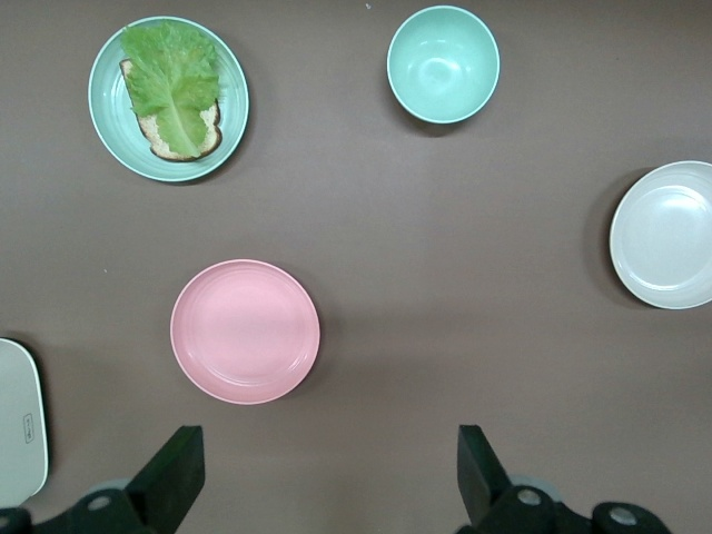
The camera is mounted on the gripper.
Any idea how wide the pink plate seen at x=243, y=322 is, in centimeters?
19.7
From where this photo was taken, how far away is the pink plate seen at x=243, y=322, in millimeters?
594
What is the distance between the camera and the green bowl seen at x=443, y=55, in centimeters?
53.8
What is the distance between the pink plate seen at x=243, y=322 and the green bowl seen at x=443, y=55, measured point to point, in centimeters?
43.6
